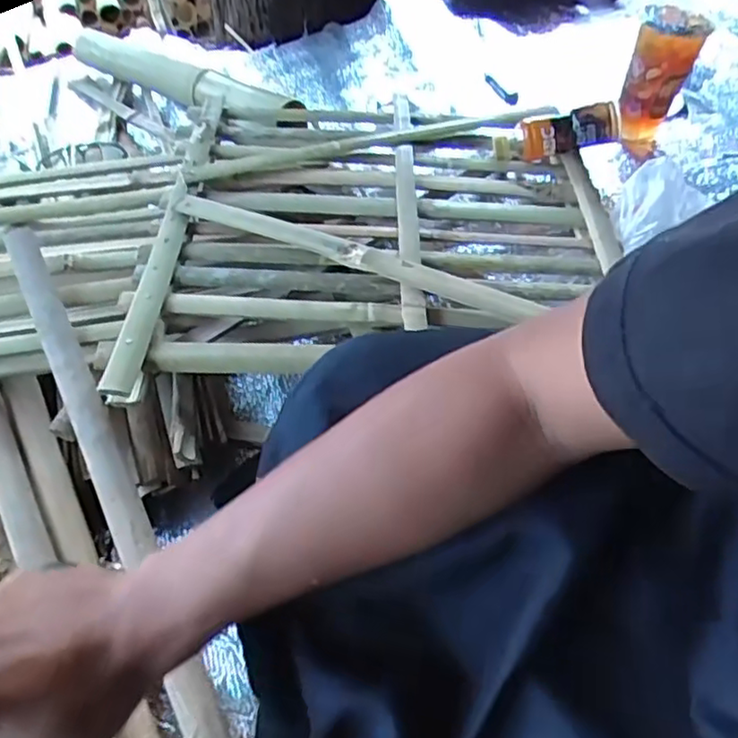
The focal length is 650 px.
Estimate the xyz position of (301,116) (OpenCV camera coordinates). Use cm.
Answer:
(-8.8, -32.6, 84.4)

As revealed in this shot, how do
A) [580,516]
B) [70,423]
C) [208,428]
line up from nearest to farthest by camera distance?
1. [580,516]
2. [70,423]
3. [208,428]

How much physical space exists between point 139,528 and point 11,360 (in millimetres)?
207

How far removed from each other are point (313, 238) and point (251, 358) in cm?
15.5

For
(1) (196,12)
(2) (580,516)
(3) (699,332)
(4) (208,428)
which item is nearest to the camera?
(3) (699,332)

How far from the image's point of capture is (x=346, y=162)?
2.543ft

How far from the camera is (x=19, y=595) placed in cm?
32.6

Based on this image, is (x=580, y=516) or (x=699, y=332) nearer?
(x=699, y=332)

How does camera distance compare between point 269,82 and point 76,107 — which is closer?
point 269,82

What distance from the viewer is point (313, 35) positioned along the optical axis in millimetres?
1061

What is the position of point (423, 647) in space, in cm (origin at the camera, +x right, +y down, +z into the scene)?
(2.9, 14.7, 34.5)

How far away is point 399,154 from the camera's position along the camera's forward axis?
78.0 centimetres

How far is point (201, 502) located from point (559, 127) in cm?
58.6

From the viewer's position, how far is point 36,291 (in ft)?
1.929

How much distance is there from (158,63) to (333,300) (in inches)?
23.42

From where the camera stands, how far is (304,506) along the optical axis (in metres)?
0.325

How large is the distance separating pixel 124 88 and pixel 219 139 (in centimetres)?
38.5

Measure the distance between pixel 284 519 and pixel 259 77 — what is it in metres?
0.896

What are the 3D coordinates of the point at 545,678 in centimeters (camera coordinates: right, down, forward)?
(8.5, 14.9, 31.3)

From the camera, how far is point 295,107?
852mm

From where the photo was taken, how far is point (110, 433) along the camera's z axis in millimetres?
552

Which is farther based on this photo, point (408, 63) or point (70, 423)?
point (408, 63)

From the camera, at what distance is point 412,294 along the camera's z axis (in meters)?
0.618
